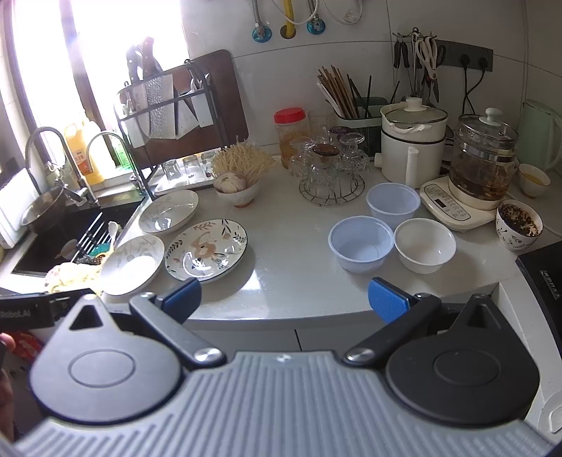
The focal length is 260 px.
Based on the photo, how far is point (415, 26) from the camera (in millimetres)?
565

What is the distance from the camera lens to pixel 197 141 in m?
0.729

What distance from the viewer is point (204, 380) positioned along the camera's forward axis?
46 mm

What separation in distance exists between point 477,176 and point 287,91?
57.6 cm

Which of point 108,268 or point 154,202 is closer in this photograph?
point 108,268

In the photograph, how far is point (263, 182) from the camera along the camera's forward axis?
0.745 metres

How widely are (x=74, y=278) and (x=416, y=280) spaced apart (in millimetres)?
805

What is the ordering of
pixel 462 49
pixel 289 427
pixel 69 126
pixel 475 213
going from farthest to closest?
pixel 69 126 > pixel 462 49 > pixel 475 213 > pixel 289 427

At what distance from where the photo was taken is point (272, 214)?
62.0cm

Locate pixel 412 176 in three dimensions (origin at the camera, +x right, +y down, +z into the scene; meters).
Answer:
(0.286, -0.089, 0.532)

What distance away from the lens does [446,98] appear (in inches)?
27.39

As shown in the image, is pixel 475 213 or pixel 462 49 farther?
pixel 462 49

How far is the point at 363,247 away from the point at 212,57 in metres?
0.653

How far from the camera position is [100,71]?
739 mm

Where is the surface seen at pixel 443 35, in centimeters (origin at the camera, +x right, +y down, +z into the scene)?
(50.7, -57.7, 56.5)

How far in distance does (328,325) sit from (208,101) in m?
0.588

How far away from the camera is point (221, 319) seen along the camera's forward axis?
0.412m

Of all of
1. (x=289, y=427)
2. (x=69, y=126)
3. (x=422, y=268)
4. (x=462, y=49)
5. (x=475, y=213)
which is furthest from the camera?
(x=69, y=126)

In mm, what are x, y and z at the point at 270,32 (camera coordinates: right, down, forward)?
(-43, -528, 616)

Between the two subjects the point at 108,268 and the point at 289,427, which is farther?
the point at 108,268

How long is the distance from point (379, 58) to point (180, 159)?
706 mm

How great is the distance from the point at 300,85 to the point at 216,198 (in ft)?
1.372

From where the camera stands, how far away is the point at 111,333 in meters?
0.055
